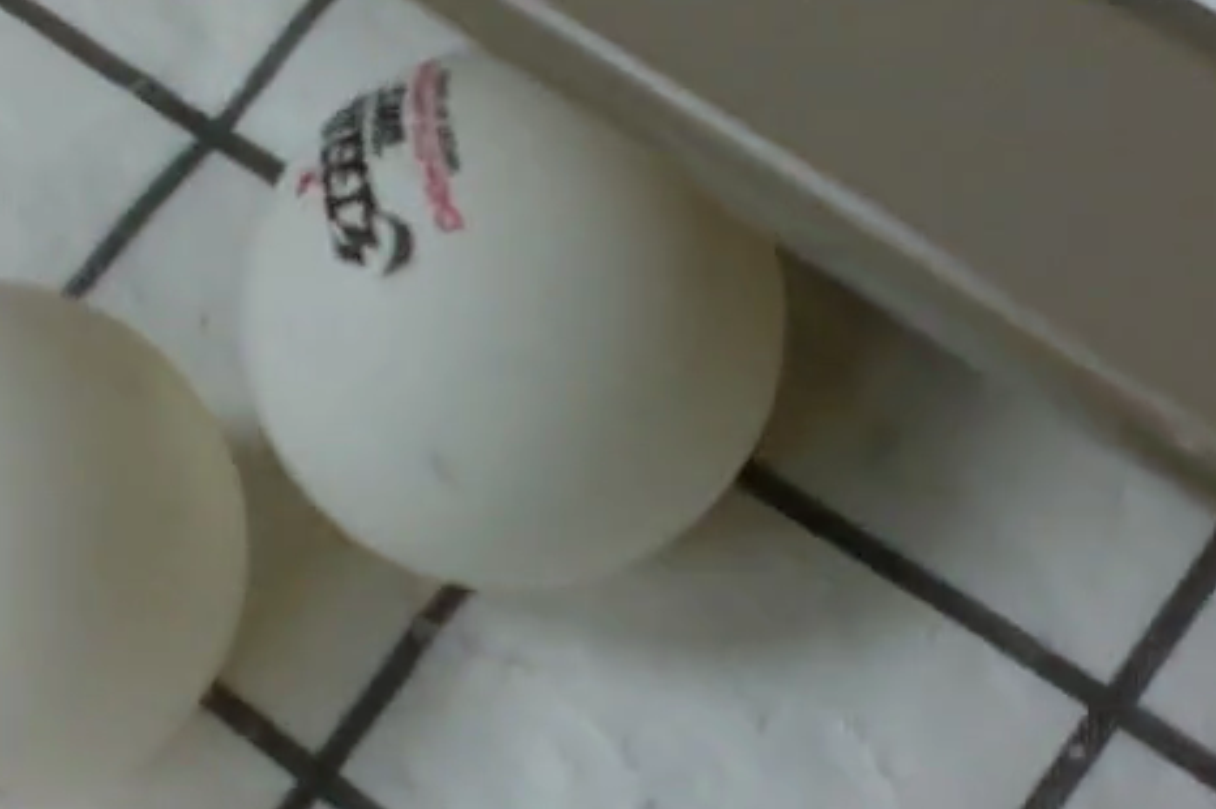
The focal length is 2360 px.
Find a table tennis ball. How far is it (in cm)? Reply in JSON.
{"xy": [515, 314], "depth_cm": 16.4}
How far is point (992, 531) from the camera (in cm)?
18.2
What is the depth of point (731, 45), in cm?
9.5
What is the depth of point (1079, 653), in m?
0.177
